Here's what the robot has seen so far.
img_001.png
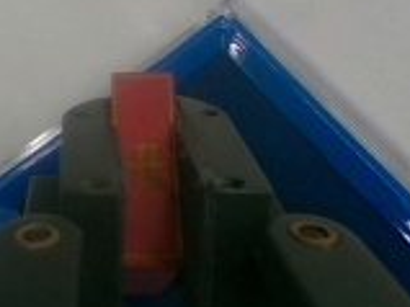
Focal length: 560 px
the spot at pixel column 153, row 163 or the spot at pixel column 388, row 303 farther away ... The spot at pixel column 153, row 163.
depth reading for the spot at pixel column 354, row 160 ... 14.4 centimeters.
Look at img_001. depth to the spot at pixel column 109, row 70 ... 15.4 centimeters.
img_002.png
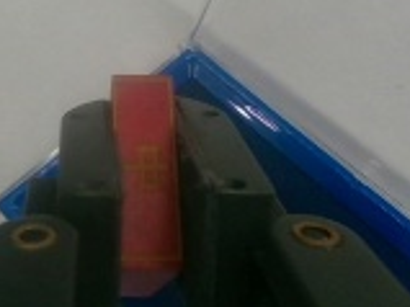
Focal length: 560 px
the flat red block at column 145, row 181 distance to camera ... 9.4 centimeters.
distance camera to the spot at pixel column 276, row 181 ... 17.2 centimeters.
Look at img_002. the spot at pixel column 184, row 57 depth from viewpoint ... 18.4 centimeters.
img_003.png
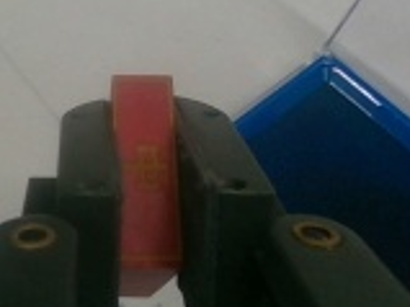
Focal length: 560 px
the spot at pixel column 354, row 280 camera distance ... 6.8 centimeters.
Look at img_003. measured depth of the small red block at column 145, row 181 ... 9.4 centimeters.
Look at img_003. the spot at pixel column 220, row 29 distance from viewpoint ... 23.7 centimeters.
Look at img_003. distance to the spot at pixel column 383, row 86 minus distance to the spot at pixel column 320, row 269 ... 16.1 centimeters.
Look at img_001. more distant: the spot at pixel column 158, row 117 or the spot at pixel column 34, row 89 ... The spot at pixel column 34, row 89.
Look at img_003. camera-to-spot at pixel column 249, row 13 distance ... 24.2 centimeters.
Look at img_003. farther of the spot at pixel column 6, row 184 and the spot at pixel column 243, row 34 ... The spot at pixel column 243, row 34.
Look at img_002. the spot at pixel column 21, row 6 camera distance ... 20.8 centimeters.
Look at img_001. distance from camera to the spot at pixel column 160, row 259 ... 8.9 centimeters.
